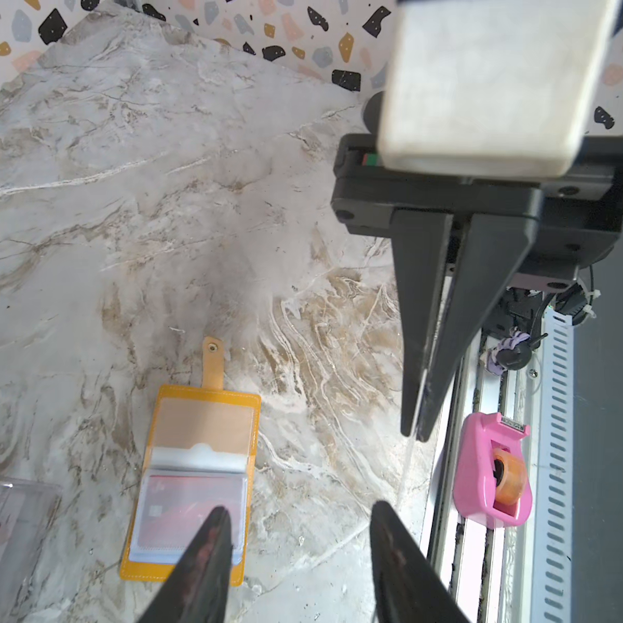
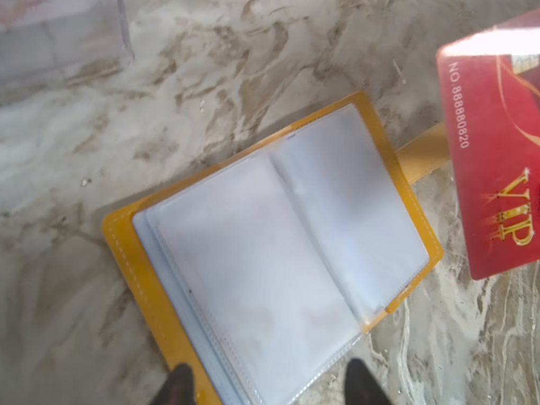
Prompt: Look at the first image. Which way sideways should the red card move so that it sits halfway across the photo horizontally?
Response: Right

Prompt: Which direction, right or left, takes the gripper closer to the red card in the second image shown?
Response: Right

